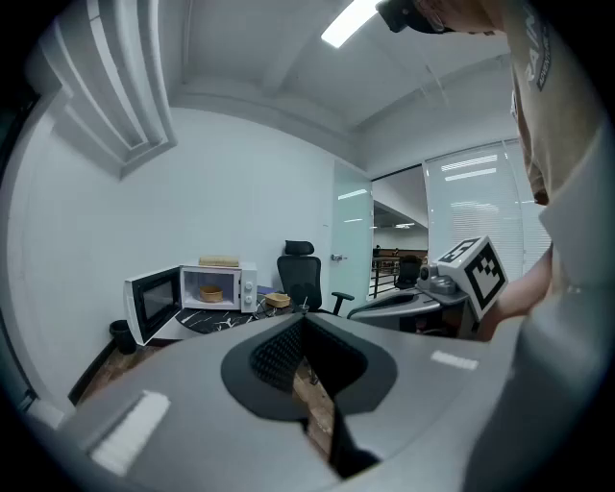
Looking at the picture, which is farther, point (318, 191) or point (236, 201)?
point (318, 191)

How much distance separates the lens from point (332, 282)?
1.891 meters

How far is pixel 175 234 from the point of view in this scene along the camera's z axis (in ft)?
3.382

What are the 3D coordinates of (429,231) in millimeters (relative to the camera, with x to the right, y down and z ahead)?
(1621, -179, 1579)

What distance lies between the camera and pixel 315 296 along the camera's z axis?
147.9 cm

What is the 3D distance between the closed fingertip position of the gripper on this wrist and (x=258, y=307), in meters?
0.853

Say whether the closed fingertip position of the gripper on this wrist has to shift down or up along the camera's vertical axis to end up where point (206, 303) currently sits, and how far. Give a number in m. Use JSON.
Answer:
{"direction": "down", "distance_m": 0.272}

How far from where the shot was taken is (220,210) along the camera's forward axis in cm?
124.6

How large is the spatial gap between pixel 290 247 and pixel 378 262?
2.282 meters

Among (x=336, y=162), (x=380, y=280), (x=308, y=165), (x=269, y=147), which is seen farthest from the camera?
(x=380, y=280)

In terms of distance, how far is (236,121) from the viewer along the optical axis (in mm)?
1279

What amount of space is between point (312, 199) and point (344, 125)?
2.007m

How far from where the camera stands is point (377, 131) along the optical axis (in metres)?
2.268

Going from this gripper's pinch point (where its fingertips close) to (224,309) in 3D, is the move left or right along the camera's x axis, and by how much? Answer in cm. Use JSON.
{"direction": "left", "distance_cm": 47.6}

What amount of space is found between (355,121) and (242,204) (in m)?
2.780

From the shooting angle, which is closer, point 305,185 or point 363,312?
point 363,312

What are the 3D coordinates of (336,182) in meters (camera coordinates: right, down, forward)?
(0.442, -0.909, 1.984)

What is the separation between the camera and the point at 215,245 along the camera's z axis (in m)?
1.227

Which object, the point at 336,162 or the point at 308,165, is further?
the point at 336,162

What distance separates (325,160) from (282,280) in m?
1.720

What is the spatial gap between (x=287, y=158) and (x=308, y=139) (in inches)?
25.20

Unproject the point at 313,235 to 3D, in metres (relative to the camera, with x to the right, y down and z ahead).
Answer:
(0.091, -0.108, 1.782)

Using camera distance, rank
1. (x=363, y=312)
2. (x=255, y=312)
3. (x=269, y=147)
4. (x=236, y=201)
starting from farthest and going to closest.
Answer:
1. (x=269, y=147)
2. (x=236, y=201)
3. (x=255, y=312)
4. (x=363, y=312)

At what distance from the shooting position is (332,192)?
194.5cm

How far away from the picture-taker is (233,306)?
0.722 m

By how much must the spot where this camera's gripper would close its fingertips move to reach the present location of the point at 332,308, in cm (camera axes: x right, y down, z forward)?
(34.3, 82.8, 176.1)

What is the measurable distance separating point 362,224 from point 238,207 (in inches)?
70.59
